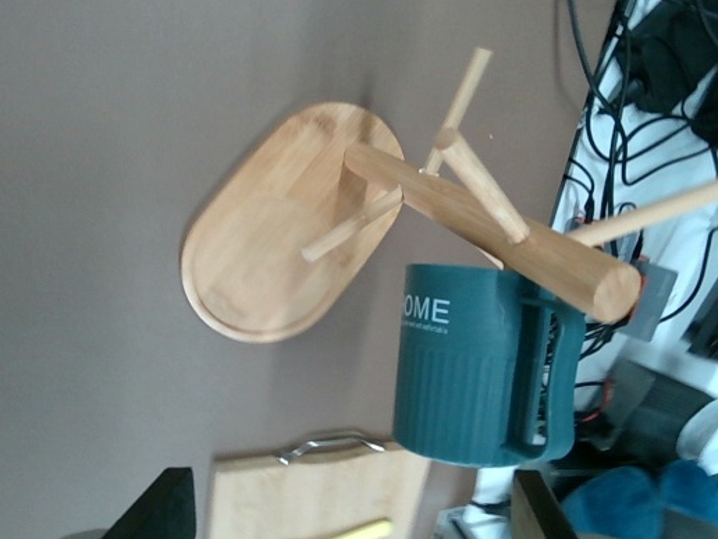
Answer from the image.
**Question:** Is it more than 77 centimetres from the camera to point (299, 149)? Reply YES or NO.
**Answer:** NO

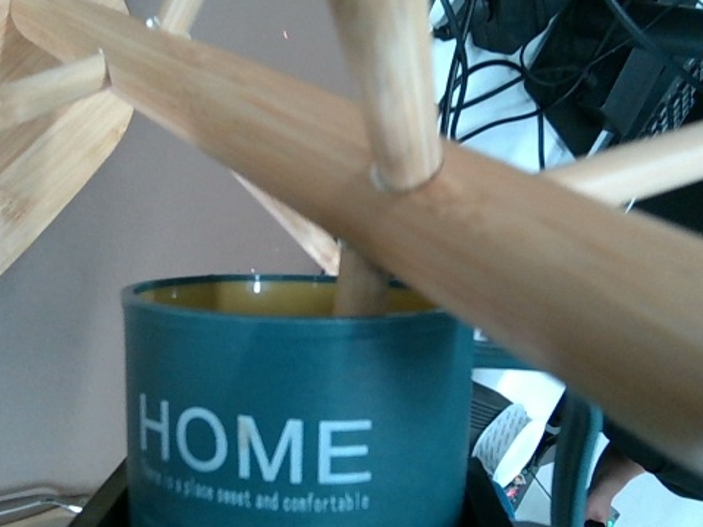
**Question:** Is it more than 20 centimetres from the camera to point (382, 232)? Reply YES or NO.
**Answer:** NO

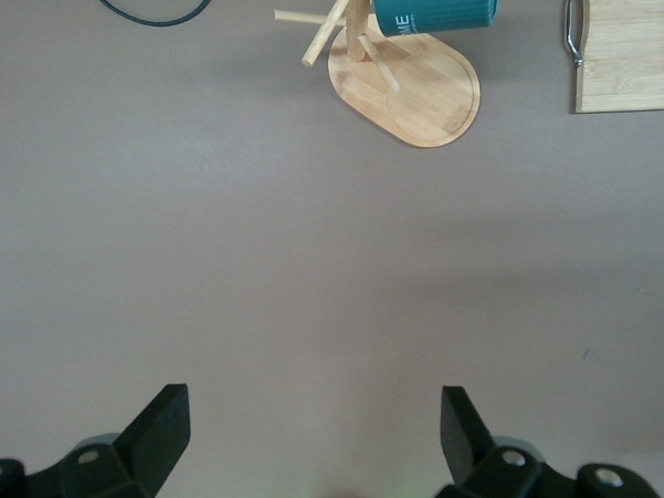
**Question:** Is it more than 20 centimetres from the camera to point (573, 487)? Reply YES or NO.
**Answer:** NO

